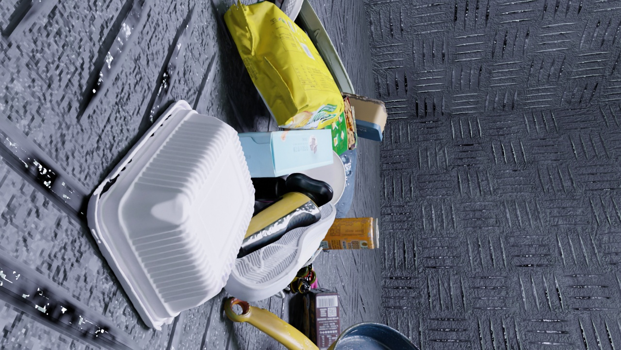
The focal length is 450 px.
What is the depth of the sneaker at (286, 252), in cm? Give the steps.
Edge pixels: (224, 287), (334, 218)
Physical size across the view ≈ 16.7 cm
Size in the image = √((334 − 224)² + (287 − 218)²) = 130 px
Distance from the camera = focal length × physical size / size in the image = 450 × 16.7 / 130 = 57.8 cm
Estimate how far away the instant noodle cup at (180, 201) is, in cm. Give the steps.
Edge pixels: (238, 137), (115, 275)
Physical size across the view ≈ 15.9 cm
Size in the image = √((238 − 115)² + (275 − 137)²) = 185 px
Distance from the camera = focal length × physical size / size in the image = 450 × 15.9 / 185 = 38.7 cm
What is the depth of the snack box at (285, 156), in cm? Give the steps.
Edge pixels: (244, 155), (333, 151)
Physical size across the view ≈ 11.2 cm
Size in the image = √((333 − 244)² + (155 − 151)²) = 89 px
Distance from the camera = focal length × physical size / size in the image = 450 × 11.2 / 89 = 56.6 cm
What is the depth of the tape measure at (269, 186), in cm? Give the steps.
Edge pixels: (254, 187), (285, 187)
Physical size across the view ≈ 4.1 cm
Size in the image = 285 − 254 = 31 px
Distance from the camera = focal length × physical size / size in the image = 450 × 4.1 / 31 = 59.5 cm
